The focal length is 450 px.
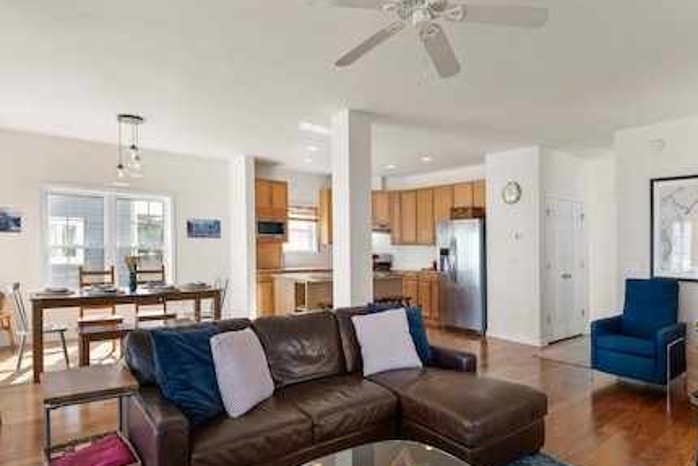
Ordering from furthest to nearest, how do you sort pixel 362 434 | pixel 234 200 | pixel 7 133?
pixel 234 200 > pixel 7 133 > pixel 362 434

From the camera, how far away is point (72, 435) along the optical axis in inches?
123

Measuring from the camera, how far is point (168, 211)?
6.94 metres

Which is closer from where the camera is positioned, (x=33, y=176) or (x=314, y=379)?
(x=314, y=379)

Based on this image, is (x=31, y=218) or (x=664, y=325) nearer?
(x=664, y=325)

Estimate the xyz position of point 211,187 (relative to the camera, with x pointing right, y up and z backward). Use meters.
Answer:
(-2.14, 0.69, -7.30)

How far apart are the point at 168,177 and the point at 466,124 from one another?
444 centimetres

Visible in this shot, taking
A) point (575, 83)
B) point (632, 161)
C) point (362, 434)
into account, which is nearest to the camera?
point (362, 434)

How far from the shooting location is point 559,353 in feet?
17.4

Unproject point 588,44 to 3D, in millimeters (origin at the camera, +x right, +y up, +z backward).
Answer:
(1637, 1269, -3038)

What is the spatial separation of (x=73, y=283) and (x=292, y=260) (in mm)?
3396

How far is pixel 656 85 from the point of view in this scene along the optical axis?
372cm

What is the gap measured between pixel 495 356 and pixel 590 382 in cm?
124

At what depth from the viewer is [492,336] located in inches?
250

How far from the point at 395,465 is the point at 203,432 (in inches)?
37.2

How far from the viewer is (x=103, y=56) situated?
3468 millimetres

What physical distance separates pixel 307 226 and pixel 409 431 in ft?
20.2

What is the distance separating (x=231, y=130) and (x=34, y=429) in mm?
3566

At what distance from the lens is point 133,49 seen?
3343 millimetres

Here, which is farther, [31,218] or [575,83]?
[31,218]

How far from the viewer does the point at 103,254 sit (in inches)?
253

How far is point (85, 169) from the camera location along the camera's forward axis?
20.6 ft

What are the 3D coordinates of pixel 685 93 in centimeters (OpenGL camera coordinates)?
(300, 123, -388)
